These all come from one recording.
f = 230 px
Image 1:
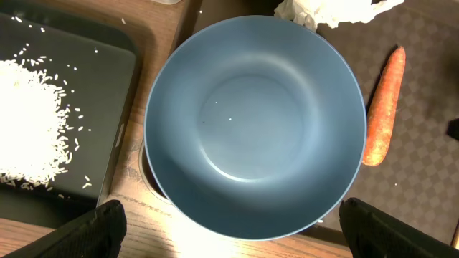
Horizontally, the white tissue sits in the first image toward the right.
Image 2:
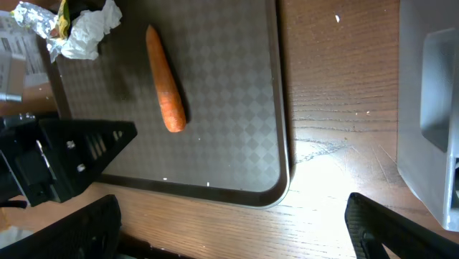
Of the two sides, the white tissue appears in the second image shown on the left.
